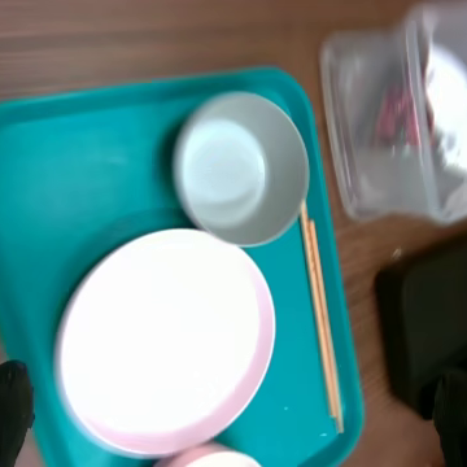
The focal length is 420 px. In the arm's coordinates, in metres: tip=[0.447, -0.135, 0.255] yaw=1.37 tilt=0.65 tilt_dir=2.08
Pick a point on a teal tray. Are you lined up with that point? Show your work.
Teal tray: at (60, 164)
Going straight down, the gripper lands at: (63, 264)
Gap right in the image ≈ -0.002 m
Gap up in the image ≈ 0.075 m
Image right, in the arm's axes = (cos(yaw), sin(yaw)) = (cos(1.37), sin(1.37)) = (0.199, 0.980)
Image up, in the arm's axes = (-sin(yaw), cos(yaw)) = (-0.980, 0.199)
Move = gap right × image right + gap up × image up = -0.002 × (0.199, 0.980) + 0.075 × (-0.980, 0.199) = (-0.074, 0.013) m
Goal = tip + move = (0.447, -0.135) + (-0.074, 0.013) = (0.373, -0.122) m
Distance to move = √((-0.074)² + 0.013²) = 0.075 m
Lined up (within 0.02 m)? 0.075 ≥ 0.02, so no
